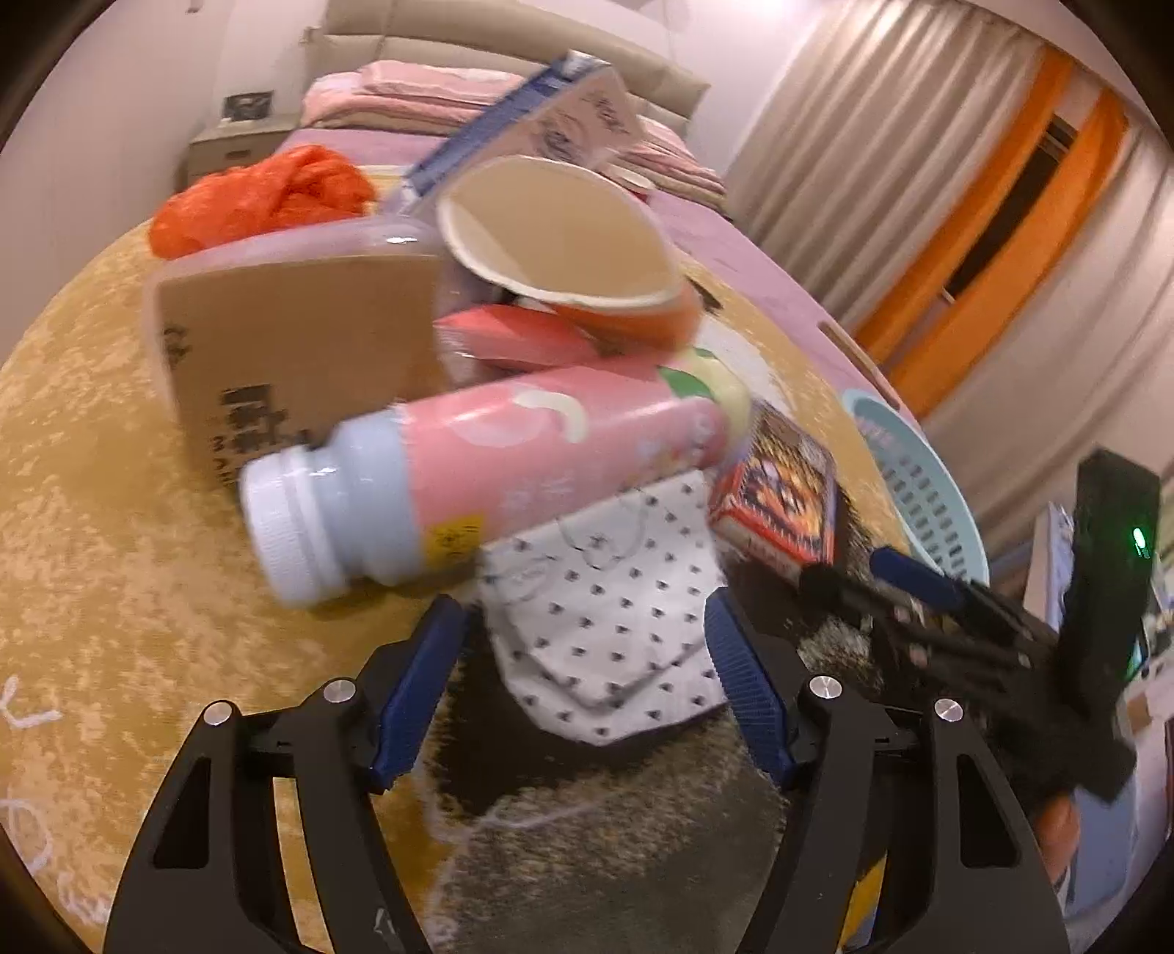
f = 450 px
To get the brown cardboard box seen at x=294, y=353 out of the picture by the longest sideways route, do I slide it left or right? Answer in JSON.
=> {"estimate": "right"}
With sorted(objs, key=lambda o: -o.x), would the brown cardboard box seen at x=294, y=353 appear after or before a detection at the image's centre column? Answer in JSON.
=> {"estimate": "after"}
